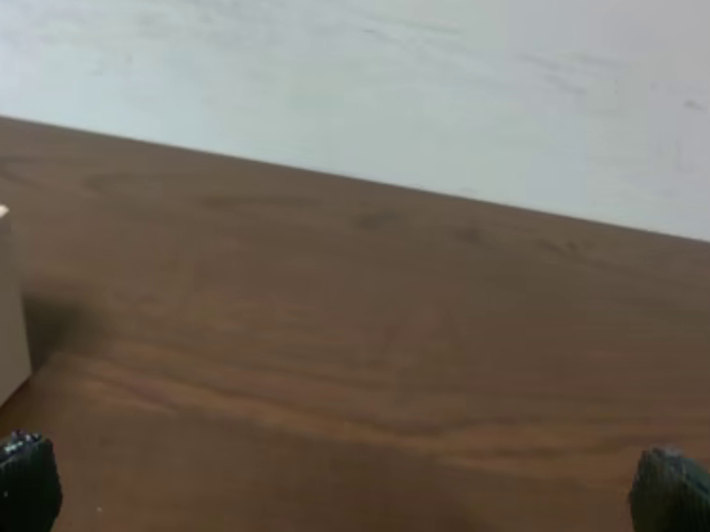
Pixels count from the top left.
Question: How far back from the lens is the spot at (x=345, y=428)? Measure in m. Just the number.
Answer: 0.331

Question: Looking at this photo, what's the depth of the spot at (x=122, y=496)? Measure in m. Just the number.
Answer: 0.272

Question: Range to the spot at (x=451, y=17)? Measure in m. Just the number.
Answer: 0.537

